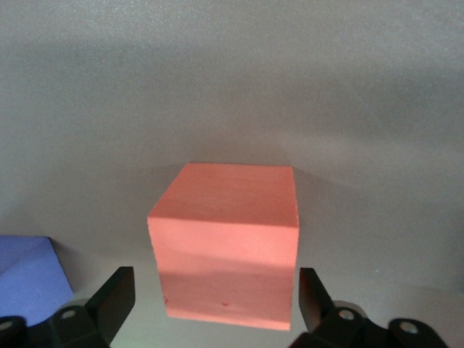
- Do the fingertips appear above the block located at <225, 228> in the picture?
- No
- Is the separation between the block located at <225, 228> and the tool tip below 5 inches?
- Yes
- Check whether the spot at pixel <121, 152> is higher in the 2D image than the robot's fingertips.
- Yes
